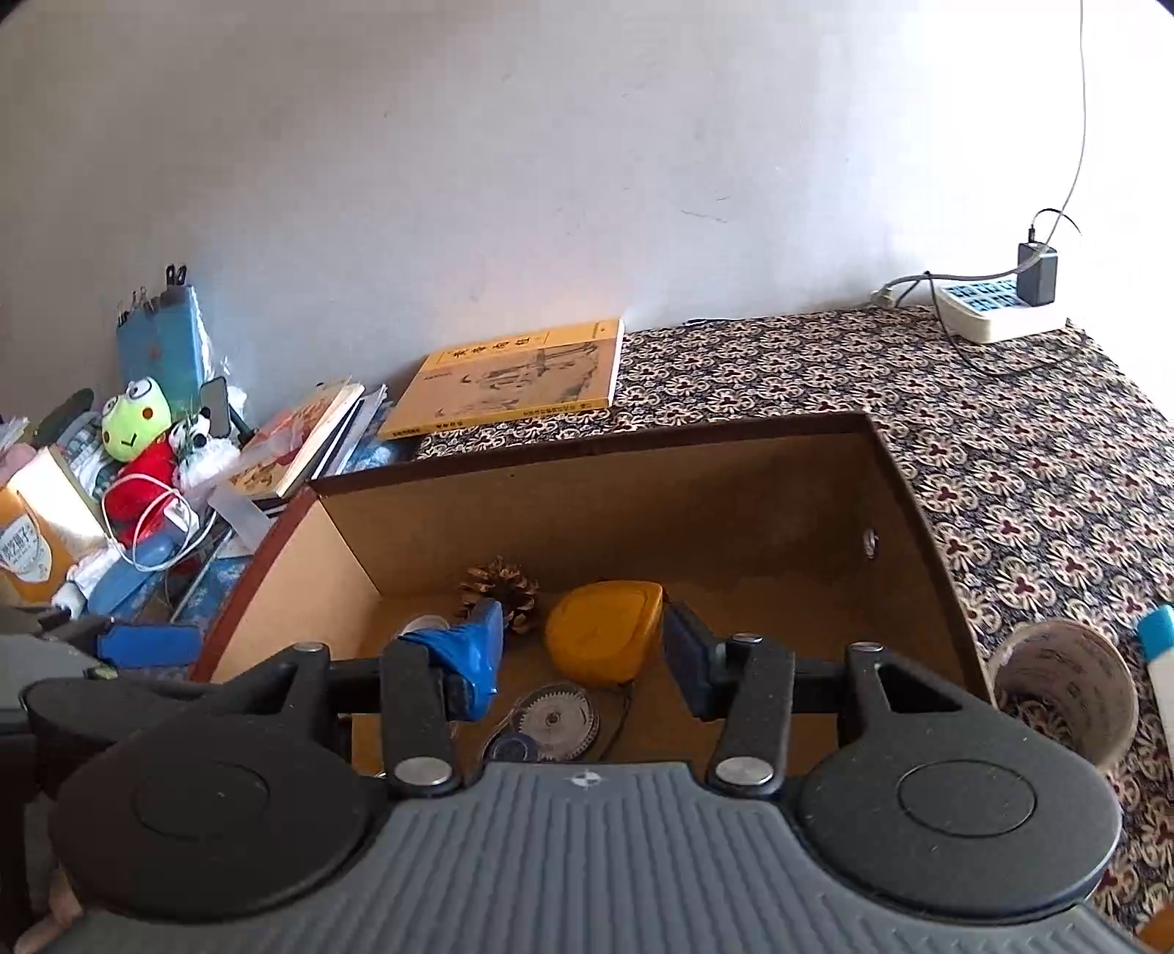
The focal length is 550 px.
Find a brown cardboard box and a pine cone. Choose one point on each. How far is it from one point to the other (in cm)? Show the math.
Brown cardboard box: at (752, 518), depth ≈ 27.7 cm
Pine cone: at (499, 581), depth ≈ 29.5 cm
Gap across the image ≈ 13.9 cm
Depth gap = 29.5 − 27.7 = 1.8 cm
Distance = √(gap across the image² + depth gap²) = √(13.9² + 1.8²) = 14.0 cm
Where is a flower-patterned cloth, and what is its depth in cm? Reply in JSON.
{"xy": [1041, 478], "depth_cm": 29.3}
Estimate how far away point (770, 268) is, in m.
0.549
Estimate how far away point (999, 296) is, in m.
0.442
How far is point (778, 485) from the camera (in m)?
0.262
